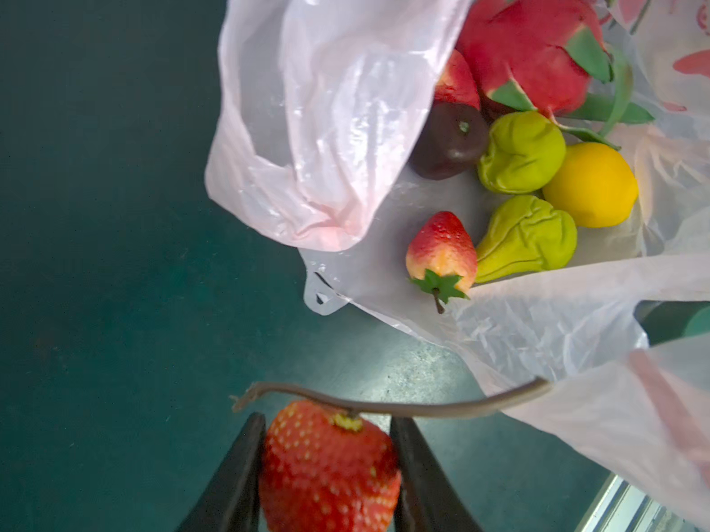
Q: Which is safer from a crop that removes the top part of the photo, the dragon fruit at (530,46) or the round yellow toy lemon at (592,187)?
A: the round yellow toy lemon
Q: Reading across the image the way English is read, which one comes earlier, the round yellow toy lemon at (592,187) or the strawberry at (440,255)?
A: the strawberry
Q: Panning a tight window horizontally from the round yellow toy lemon at (592,187) toward the strawberry at (440,255): is that a pan to the right or left?
A: left
